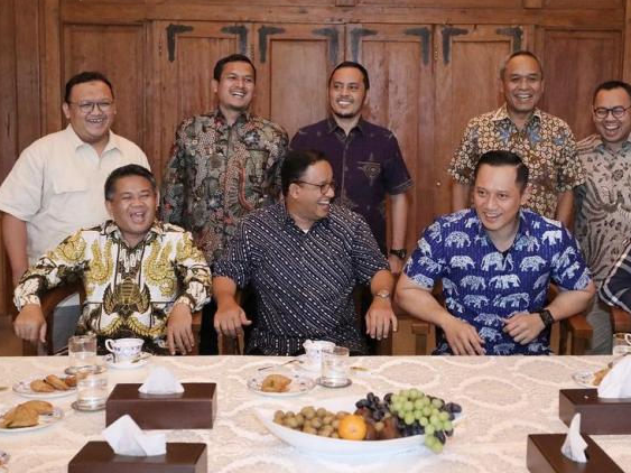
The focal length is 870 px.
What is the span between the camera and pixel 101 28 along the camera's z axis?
230 inches

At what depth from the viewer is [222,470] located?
181 centimetres

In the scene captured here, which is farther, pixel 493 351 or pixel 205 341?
pixel 205 341

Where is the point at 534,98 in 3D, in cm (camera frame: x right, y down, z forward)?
(103, -65, 400)

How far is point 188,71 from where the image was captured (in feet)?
19.2

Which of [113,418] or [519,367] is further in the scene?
[519,367]

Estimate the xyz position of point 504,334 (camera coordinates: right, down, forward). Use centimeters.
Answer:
(67, 35, 306)

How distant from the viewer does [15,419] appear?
204 centimetres

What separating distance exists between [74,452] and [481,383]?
106cm

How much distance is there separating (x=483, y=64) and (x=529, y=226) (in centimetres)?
294

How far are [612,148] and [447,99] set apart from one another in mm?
1962

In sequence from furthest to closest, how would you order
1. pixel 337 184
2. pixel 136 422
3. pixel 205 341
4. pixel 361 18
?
pixel 361 18, pixel 337 184, pixel 205 341, pixel 136 422

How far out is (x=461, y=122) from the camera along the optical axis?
19.2ft

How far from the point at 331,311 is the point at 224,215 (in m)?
1.06

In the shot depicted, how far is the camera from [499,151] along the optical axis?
2.95 metres

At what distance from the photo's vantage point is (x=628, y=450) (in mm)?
1874

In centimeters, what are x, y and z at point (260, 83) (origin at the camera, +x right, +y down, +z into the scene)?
(-37, -104, 587)

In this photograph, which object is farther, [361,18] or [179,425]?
[361,18]

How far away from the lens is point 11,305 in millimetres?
5680

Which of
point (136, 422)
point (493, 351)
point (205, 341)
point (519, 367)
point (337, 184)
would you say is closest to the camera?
point (136, 422)

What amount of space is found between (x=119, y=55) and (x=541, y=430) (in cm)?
461

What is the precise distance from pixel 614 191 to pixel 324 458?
2609 mm

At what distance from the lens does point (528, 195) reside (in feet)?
13.3
